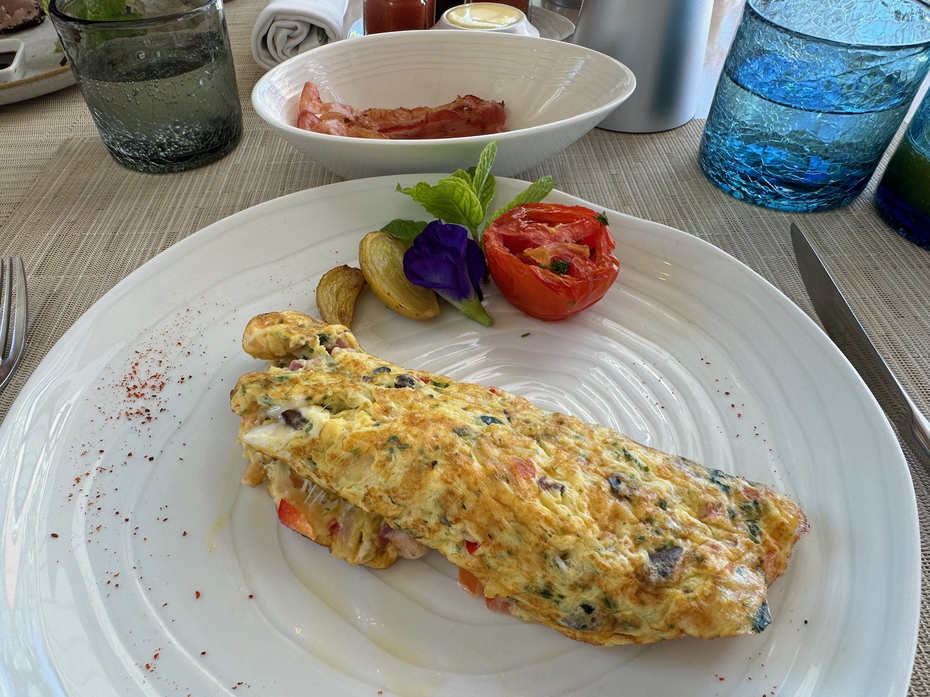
Input: I'd like to know the width of the roasted tomato half near (x=552, y=258). I need it in inches. Just the number.
Output: 2.0
Input: Need to know the nearer one: the mint leaf sprig near (x=464, y=200) or the white ceramic bowl near (x=436, y=78).
Output: mint leaf sprig
Input: Among the roasted potato wedge near (x=394, y=278) and the white ceramic bowl near (x=436, y=78), which one is larger lengthwise?
Output: white ceramic bowl
Input: Of the roasted potato wedge near (x=394, y=278) and the folded omelette near (x=505, y=492), which sits deeper in the scene?
Output: roasted potato wedge
Input: Determine the length of the mint leaf sprig near (x=464, y=200). I need it in inches. Just the number.
Output: 2.7
Input: Estimate the camera's range to the roasted tomato half near (x=552, y=258). I need it in inches. Just the number.
Output: 10.9
